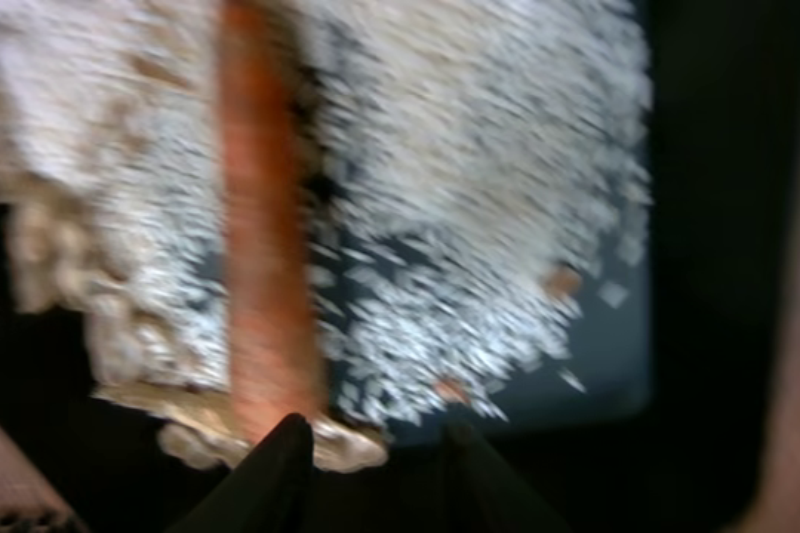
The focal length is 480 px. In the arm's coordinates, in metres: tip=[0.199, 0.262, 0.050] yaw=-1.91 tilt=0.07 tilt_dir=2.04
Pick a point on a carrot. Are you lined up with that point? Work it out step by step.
Carrot: pixel (276, 363)
Where the gripper would land: (383, 297)
Offset right in the image ≈ -0.028 m
Offset up in the image ≈ -0.009 m
Image right, in the arm's axes = (cos(yaw), sin(yaw)) = (cos(-1.91), sin(-1.91)) = (-0.333, -0.943)
Image up, in the arm's axes = (-sin(yaw), cos(yaw)) = (0.943, -0.333)
Move = offset right × image right + offset up × image up = -0.028 × (-0.333, -0.943) + (-0.009) × (0.943, -0.333) = (0.001, 0.029) m
New position = tip + move = (0.199, 0.262) + (0.001, 0.029) = (0.200, 0.291) m
Length of the move = √(0.001² + 0.029²) = 0.029 m
Lined up (within 0.02 m)? 0.029 ≥ 0.02, so no
